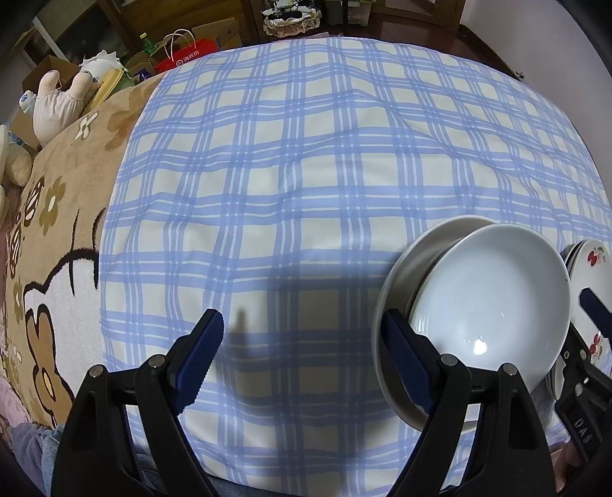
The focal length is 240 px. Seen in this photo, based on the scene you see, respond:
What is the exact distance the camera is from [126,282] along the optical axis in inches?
6.90

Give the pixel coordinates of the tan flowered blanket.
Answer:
[57, 237]

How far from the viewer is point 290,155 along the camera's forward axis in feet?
0.652

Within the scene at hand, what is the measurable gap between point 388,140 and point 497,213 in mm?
118

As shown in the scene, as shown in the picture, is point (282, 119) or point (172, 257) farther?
point (282, 119)

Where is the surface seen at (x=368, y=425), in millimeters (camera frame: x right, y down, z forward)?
(49, 134, 138)

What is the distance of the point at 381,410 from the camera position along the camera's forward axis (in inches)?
5.49

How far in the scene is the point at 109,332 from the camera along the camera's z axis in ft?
0.547

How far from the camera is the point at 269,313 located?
6.24 inches

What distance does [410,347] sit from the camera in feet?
0.261

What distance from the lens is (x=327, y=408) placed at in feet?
0.472

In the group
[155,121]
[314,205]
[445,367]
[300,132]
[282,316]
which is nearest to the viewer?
[445,367]

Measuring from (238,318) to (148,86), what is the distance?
0.386m

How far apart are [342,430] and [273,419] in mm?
53

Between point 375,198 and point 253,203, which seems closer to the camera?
point 375,198

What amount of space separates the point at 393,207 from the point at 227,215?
5.31 inches

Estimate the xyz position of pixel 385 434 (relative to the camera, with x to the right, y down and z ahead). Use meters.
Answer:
(0.065, 0.145, 0.134)

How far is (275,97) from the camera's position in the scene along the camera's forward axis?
0.712 feet
